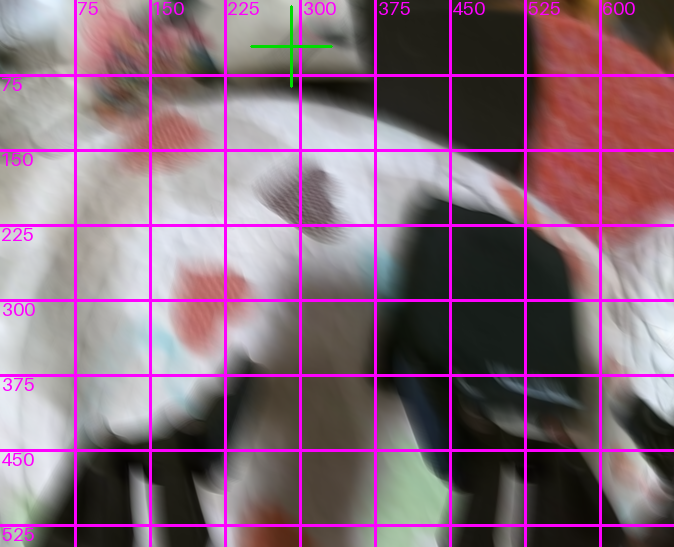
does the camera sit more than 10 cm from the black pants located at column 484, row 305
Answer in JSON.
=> {"value": true}
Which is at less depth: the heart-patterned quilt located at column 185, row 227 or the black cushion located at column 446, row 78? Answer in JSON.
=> {"value": "heart-patterned quilt"}
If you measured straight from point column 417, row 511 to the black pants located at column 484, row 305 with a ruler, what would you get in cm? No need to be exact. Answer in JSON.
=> {"value_cm": 16}
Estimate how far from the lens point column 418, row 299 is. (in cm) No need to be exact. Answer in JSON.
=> {"value_cm": 19}
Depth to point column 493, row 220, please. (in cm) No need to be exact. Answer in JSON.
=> {"value_cm": 23}
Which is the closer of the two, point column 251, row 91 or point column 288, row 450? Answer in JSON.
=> {"value": "point column 288, row 450"}
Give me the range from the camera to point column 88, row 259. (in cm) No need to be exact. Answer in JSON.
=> {"value_cm": 17}
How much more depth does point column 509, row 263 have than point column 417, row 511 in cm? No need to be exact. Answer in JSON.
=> {"value_cm": 6}
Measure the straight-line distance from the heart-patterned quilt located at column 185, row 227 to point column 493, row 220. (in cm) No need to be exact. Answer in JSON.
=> {"value_cm": 25}
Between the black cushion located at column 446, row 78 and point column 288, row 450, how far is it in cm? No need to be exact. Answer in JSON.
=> {"value_cm": 46}
